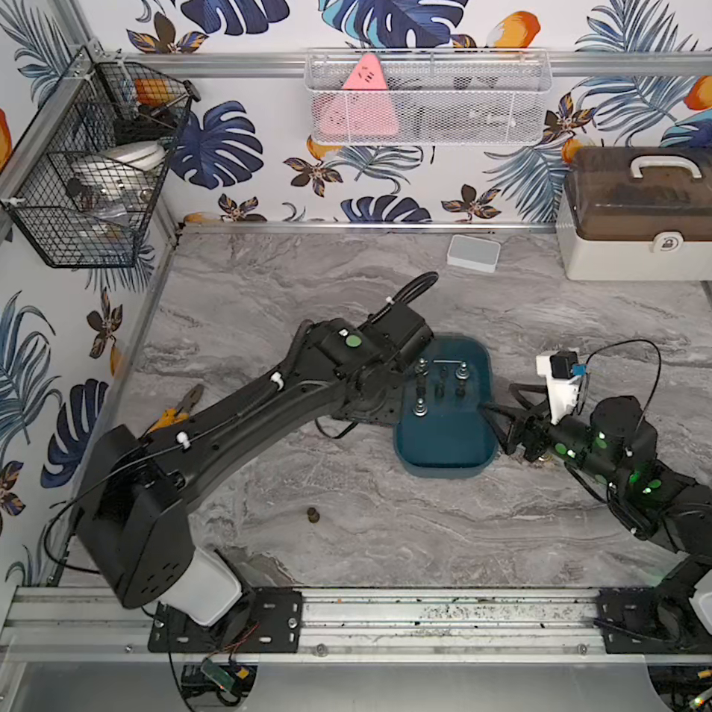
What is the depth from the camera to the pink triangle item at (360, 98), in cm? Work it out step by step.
Physical size ≈ 12.3 cm
Opposite edges: (360, 59), (360, 136)
Apparent size = 136 − 59 = 77 px
Focal length ≈ 560 px
Depth = focal length × physical size ÷ apparent size = 560 × 12.3 ÷ 77 = 89.5 cm
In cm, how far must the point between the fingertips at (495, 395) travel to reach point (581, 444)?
14.8
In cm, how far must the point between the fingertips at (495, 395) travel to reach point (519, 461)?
16.7
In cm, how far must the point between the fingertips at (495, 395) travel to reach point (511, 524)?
20.7
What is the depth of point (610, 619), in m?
0.757
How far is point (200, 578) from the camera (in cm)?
56.5
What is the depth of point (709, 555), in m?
0.583
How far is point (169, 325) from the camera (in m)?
1.080
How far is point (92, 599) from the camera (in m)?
0.788
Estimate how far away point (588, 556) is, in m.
0.818
